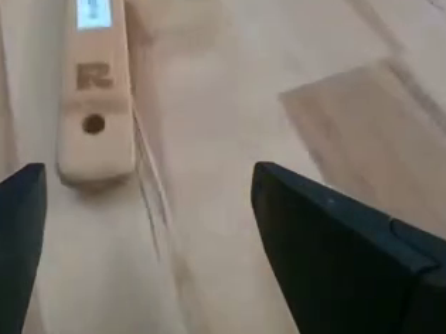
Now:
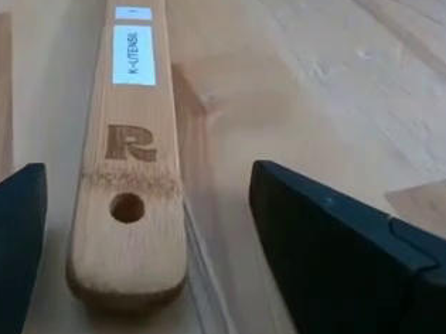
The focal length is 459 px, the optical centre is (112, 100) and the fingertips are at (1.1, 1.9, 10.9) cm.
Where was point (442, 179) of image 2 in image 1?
[320, 78]
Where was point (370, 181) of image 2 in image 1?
[269, 86]
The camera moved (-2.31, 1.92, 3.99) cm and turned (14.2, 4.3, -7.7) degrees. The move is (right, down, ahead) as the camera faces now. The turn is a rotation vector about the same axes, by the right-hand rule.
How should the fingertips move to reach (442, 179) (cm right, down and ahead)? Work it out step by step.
In image 1: (320, 78)
Lens distortion: small
Corrected for the turn = (320, 78) rotated by (-14.2, -4.3, 7.7) degrees = (278, 218)
Parallax in x = 278 - 442 = -164 px
Pixels from centre = 278 - 112 = 166 px
Depth = (focal length * move right - pixels from centre * move ahead) / parallax = (459 * (-2.31) - 166 * 3.99) / (-164) = (-1060.29 - 662.34) / (-164) = -1722.63 / (-164) = 10.5 cm
Right of the camera = (x - centre x) * depth / focal length = (442 - 112) * 10.5 / 459 = 7.5 cm
Down from the camera = (y - centre y) * depth / focal length = (179 - 100) * 10.5 / 459 = 1.8 cm
Offset = (right, down, depth) - fingertips = (7.5, 1.8, 10.5) - (1.1, 1.9, 10.9) = (6.4, -0.1, -0.4) cm
Between the fingers? no
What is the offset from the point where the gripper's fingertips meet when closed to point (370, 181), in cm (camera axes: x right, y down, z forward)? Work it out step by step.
In image 1: (269, 86)
Lens distortion: small
Corrected for the turn = (269, 86) rotated by (-14.2, -4.3, 7.7) degrees = (228, 219)
Parallax in x = 228 - 370 = -142 px
Pixels from centre = 228 - 112 = 116 px
Depth = (focal length * move right - pixels from centre * move ahead) / parallax = (459 * (-2.31) - 116 * 3.99) / (-142) = (-1060.29 - 462.84) / (-142) = -1523.13 / (-142) = 10.7 cm
Right of the camera = (x - centre x) * depth / focal length = (370 - 112) * 10.7 / 459 = 6.0 cm
Down from the camera = (y - centre y) * depth / focal length = (181 - 100) * 10.7 / 459 = 1.9 cm
Offset = (right, down, depth) - fingertips = (6.0, 1.9, 10.7) - (1.1, 1.9, 10.9) = (4.9, 0.0, -0.2) cm
Between the fingers? maybe
